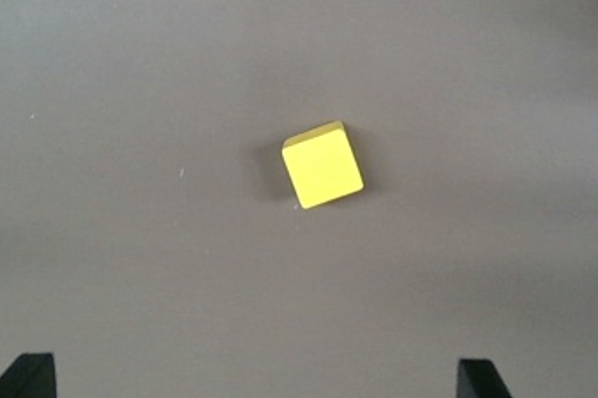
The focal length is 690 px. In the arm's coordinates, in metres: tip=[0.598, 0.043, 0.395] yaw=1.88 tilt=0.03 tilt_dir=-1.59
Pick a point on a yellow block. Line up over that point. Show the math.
Yellow block: pixel (321, 164)
Spot straight below the gripper: (302, 158)
Offset right in the image ≈ 0.014 m
Offset up in the image ≈ -0.005 m
Image right, in the arm's axes = (cos(yaw), sin(yaw)) = (cos(1.88), sin(1.88)) = (-0.304, 0.953)
Image up, in the arm's axes = (-sin(yaw), cos(yaw)) = (-0.953, -0.304)
Move = offset right × image right + offset up × image up = 0.014 × (-0.304, 0.953) + (-0.005) × (-0.953, -0.304) = (0.001, 0.015) m
Target = tip + move = (0.598, 0.043) + (0.001, 0.015) = (0.599, 0.058) m
Length of the move = √(0.001² + 0.015²) = 0.015 m
Lined up before moving (within 0.02 m)? 0.015 < 0.02, so yes
